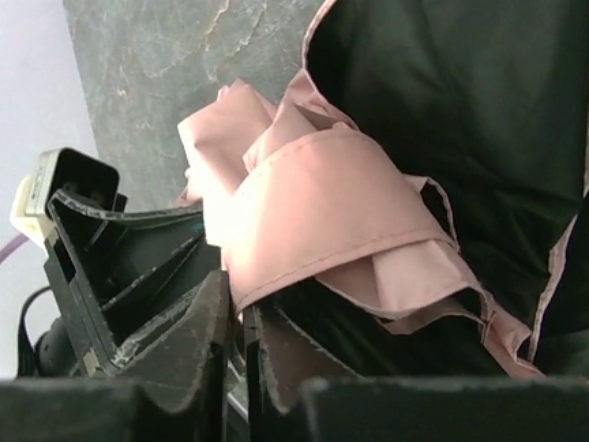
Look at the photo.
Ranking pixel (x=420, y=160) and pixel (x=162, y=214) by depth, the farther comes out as pixel (x=162, y=214).
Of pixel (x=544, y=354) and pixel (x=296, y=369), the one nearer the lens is pixel (x=296, y=369).
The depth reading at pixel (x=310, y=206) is 5 in.
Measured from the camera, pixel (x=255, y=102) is 6 in away.
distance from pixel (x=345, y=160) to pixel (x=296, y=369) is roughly 2 in
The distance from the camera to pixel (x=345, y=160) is 5 in.
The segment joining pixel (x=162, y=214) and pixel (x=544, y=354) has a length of 5 in.
